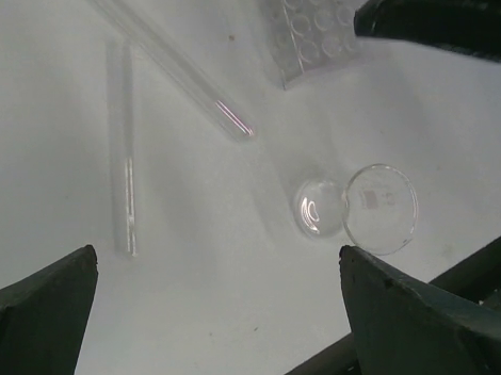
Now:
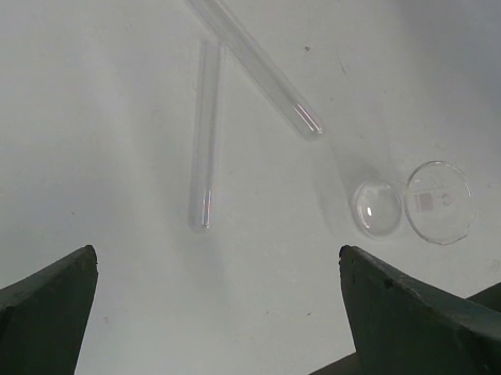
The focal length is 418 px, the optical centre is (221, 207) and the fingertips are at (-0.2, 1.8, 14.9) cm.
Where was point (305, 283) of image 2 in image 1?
[249, 297]
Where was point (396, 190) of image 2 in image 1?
[340, 188]
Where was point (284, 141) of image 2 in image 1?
[211, 147]
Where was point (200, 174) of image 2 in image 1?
[121, 196]
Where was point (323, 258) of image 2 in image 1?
[268, 267]
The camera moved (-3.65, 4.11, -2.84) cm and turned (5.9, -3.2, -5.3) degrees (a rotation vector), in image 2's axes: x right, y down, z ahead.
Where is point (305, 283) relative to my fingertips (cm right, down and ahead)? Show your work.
In image 1: (249, 297)
Lens distortion: small
Corrected for the turn = (249, 297) rotated by (-5.9, 3.2, 5.3) degrees = (263, 347)
Shift in y = 347 − 283 = 64 px
Pixels from centre = 347 − 207 = 140 px
Depth = (focal length × move down − pixels from centre × move ahead) / shift = (418 × 4.11 − 140 × (-2.84)) / 64 = (1717.98 − (-397.6)) / 64 = 2115.58 / 64 = 33.1 cm
Right of the camera = (x − centre x) × depth / focal length = (305 − 221) × 33.1 / 418 = 6.7 cm
Down from the camera = (y − centre y) × depth / focal length = (283 − 207) × 33.1 / 418 = 6.0 cm
From the fingertips = (right, down, depth) − fingertips = (6.7, 6.0, 33.1) − (-0.2, 1.8, 14.9) = (6.9, 4.2, 18.2) cm
Would closing now pinch that exact spot? no
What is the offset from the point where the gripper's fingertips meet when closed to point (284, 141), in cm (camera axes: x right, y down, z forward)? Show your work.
In image 1: (211, 147)
Lens distortion: small
Corrected for the turn = (211, 147) rotated by (-5.9, 3.2, 5.3) degrees = (238, 191)
Shift in y = 191 − 141 = 50 px
Pixels from centre = 191 − 207 = -16 px
Depth = (focal length × move down − pixels from centre × move ahead) / shift = (418 × 4.11 − (-16) × (-2.84)) / 50 = (1717.98 − 45.44) / 50 = 1672.54 / 50 = 33.5 cm
Right of the camera = (x − centre x) × depth / focal length = (284 − 221) × 33.5 / 418 = 5.0 cm
Down from the camera = (y − centre y) × depth / focal length = (141 − 207) × 33.5 / 418 = -5.3 cm
From the fingertips = (right, down, depth) − fingertips = (5.0, -5.3, 33.5) − (-0.2, 1.8, 14.9) = (5.2, -7.1, 18.6) cm
Would closing now pinch that exact spot? no
